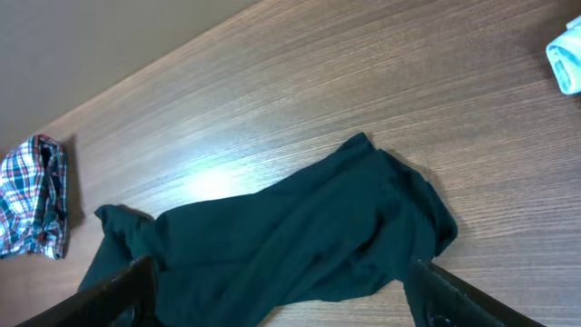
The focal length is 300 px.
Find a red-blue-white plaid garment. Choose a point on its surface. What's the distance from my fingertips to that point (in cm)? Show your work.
Where the fingertips would meet: at (286, 271), depth ≈ 9.5 cm
Red-blue-white plaid garment: at (33, 173), depth ≈ 57.4 cm
Forward = object depth − fingertip depth = 57.4 − 9.5 = 47.9 cm
Right of the fingertips ≈ -50.2 cm
Down from the fingertips ≈ -1.5 cm
Straight-line distance = √(forward² + right² + down²) = √(47.9² + (-50.2)² + (-1.5)²) = 69.4 cm
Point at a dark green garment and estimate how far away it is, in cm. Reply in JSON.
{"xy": [313, 239], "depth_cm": 34.8}
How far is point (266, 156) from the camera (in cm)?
40.9
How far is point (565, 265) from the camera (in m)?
0.260
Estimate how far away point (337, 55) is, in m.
0.379
